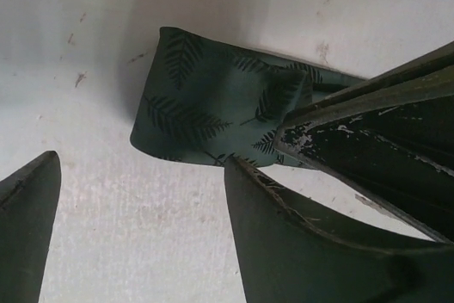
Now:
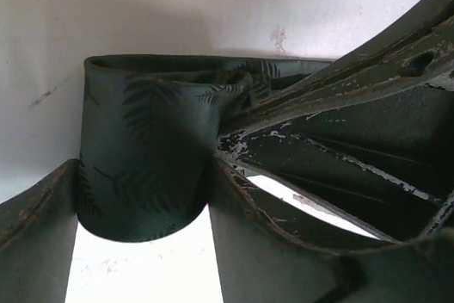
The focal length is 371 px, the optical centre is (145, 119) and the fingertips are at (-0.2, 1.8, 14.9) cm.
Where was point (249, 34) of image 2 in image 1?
[297, 41]
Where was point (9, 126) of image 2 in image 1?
[110, 73]
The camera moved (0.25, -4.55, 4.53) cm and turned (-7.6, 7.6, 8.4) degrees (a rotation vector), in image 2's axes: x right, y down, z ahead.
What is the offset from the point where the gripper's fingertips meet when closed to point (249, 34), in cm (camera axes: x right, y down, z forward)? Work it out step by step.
In image 1: (297, 41)
Lens distortion: small
With the camera's turn undone = (297, 41) rotated by (7.6, -7.6, -8.4) degrees = (231, -26)
Shift in y = -26 - 34 = -60 px
Pixels from centre = -26 - 119 = -145 px
Depth = (focal length · move down - pixels from centre · move ahead) / shift = (371 · (-4.55) - (-145) · 4.53) / (-60) = (-1688.05 - (-656.85)) / (-60) = -1031.2 / (-60) = 17.2 cm
Right of the camera = (x - centre x) · depth / focal length = (249 - 145) · 17.2 / 371 = 4.8 cm
Down from the camera = (y - centre y) · depth / focal length = (34 - 119) · 17.2 / 371 = -3.9 cm
From the fingertips = (right, down, depth) - fingertips = (4.8, -3.9, 17.2) - (-0.2, 1.8, 14.9) = (5.0, -5.7, 2.3) cm
If I closed now, would that point be between the fingertips? no
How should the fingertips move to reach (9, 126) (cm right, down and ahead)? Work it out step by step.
In image 1: (110, 73)
Lens distortion: small
With the camera's turn undone = (110, 73) rotated by (7.6, -7.6, -8.4) degrees = (48, 30)
Shift in y = 30 - 126 = -96 px
Pixels from centre = 30 - 119 = -89 px
Depth = (focal length · move down - pixels from centre · move ahead) / shift = (371 · (-4.55) - (-89) · 4.53) / (-96) = (-1688.05 - (-403.17)) / (-96) = -1284.88 / (-96) = 13.4 cm
Right of the camera = (x - centre x) · depth / focal length = (9 - 145) · 13.4 / 371 = -4.9 cm
Down from the camera = (y - centre y) · depth / focal length = (126 - 119) · 13.4 / 371 = 0.3 cm
From the fingertips = (right, down, depth) - fingertips = (-4.9, 0.3, 13.4) - (-0.2, 1.8, 14.9) = (-4.7, -1.5, -1.5) cm
If I closed now, would that point be between the fingertips? no
